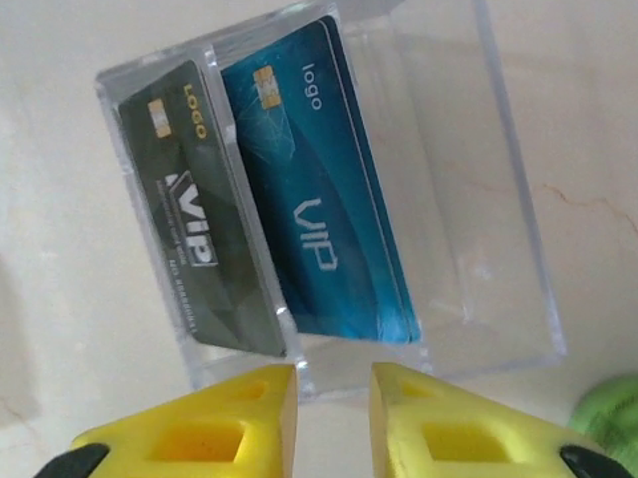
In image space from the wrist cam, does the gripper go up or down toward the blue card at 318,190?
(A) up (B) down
A

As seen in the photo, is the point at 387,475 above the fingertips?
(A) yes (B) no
B

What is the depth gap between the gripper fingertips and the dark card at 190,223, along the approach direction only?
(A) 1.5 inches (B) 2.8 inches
B

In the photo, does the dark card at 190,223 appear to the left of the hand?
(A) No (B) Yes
B

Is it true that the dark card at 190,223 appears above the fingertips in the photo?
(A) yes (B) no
A

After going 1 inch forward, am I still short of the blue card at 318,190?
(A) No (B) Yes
B

